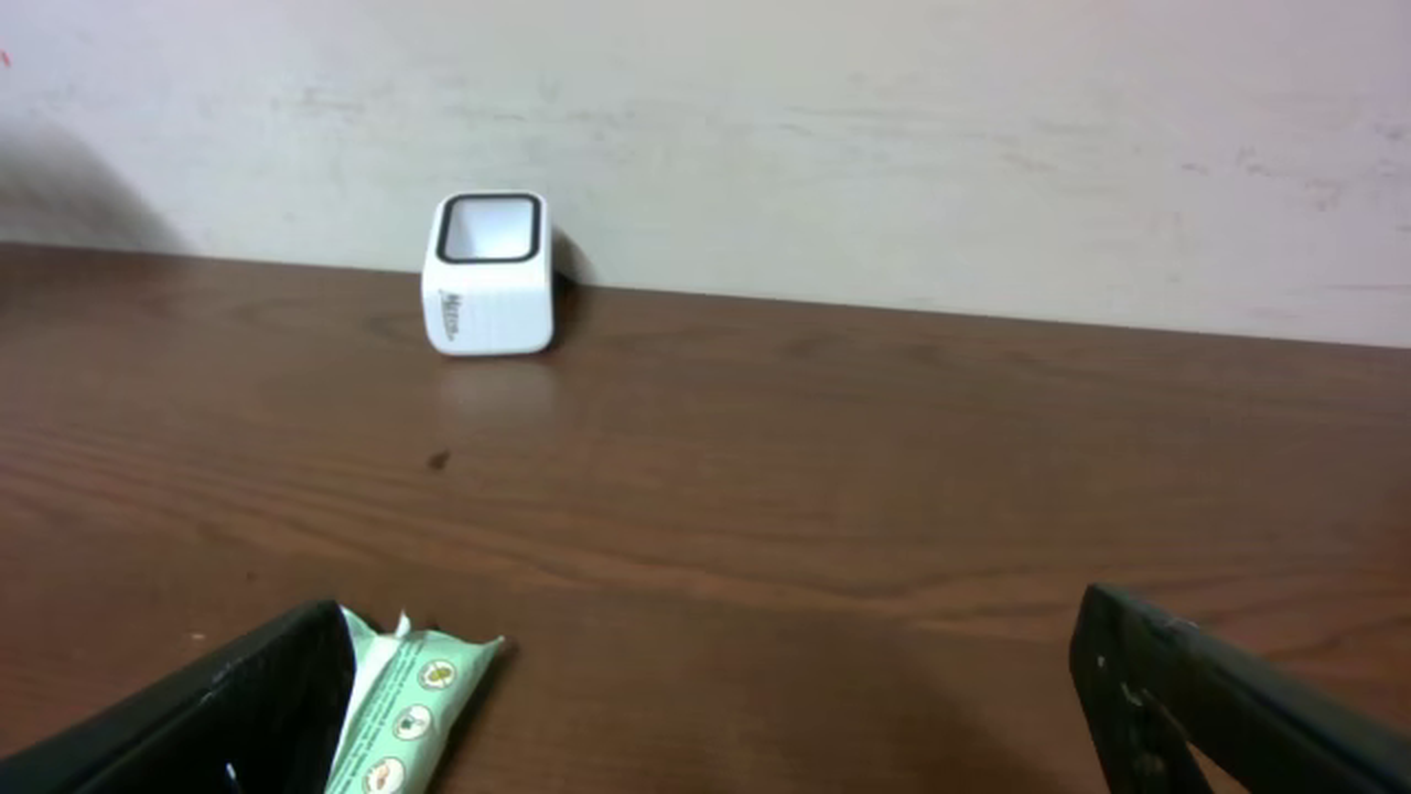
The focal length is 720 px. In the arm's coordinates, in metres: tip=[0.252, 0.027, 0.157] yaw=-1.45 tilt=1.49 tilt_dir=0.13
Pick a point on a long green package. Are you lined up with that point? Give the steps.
Long green package: at (419, 669)
Where the gripper would land if lowered vertically: below the image
Offset right in the image ≈ -0.098 m
Offset up in the image ≈ 0.105 m
Image right, in the arm's axes = (cos(yaw), sin(yaw)) = (cos(-1.45), sin(-1.45)) = (0.121, -0.993)
Image up, in the arm's axes = (-sin(yaw), cos(yaw)) = (0.993, 0.121)
Move = offset right * image right + offset up * image up = -0.098 * (0.121, -0.993) + 0.105 * (0.993, 0.121) = (0.092, 0.110) m
New position = tip + move = (0.252, 0.027) + (0.092, 0.110) = (0.344, 0.137) m
Length of the move = sqrt(0.092^2 + 0.110^2) = 0.143 m
Lined up (within 0.02 m)? 0.143 >= 0.02, so no
